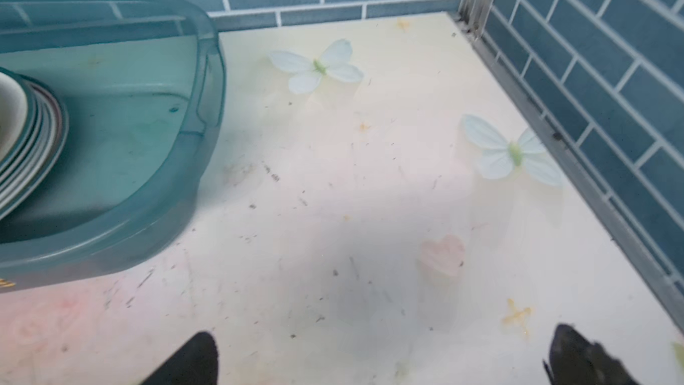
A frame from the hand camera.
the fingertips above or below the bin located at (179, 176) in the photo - Below.
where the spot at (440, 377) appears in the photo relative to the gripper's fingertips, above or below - Below.
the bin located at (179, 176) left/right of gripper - Left.
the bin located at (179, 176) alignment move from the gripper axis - 12 cm left, 2 cm down.
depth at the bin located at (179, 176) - 21 cm.
